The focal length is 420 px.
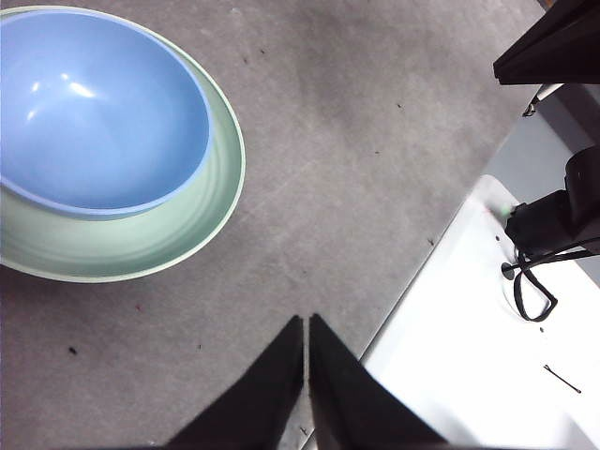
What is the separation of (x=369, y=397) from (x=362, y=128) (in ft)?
1.263

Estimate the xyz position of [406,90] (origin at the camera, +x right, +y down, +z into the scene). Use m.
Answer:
(0.116, -0.157, 0.496)

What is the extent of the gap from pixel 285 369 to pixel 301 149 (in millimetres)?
315

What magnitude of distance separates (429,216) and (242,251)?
0.213 m

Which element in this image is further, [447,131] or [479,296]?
[447,131]

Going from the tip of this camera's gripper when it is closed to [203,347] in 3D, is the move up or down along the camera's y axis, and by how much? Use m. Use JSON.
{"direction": "down", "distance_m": 0.052}

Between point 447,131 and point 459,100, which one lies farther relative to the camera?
point 459,100

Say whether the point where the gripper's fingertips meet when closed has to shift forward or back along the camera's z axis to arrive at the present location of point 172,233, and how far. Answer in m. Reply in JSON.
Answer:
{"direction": "forward", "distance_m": 0.141}

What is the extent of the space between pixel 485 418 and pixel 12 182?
15.74 inches

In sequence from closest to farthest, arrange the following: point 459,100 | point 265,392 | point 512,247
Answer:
point 265,392
point 512,247
point 459,100

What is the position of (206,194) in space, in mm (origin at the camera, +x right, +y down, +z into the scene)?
(-67, -21, 284)

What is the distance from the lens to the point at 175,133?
28.2cm

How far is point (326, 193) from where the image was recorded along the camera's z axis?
1.266ft

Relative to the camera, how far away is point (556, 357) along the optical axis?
457mm

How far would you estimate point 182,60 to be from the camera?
0.282 m

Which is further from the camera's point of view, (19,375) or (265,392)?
(19,375)

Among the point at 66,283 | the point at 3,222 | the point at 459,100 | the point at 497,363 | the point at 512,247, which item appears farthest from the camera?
the point at 459,100

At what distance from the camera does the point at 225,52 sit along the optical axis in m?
0.383

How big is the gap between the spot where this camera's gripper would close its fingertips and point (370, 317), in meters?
0.248

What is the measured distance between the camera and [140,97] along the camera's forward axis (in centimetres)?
28.2

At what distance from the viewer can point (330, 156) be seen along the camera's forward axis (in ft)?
1.323

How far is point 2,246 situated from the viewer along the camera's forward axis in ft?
0.701

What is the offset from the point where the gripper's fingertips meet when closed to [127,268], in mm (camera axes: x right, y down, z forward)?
(-102, -6, 116)

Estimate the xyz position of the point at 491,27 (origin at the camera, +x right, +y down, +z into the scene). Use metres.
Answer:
(0.283, -0.304, 0.656)

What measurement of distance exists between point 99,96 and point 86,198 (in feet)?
0.231

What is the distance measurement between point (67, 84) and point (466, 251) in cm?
38.3

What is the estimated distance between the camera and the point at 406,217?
424mm
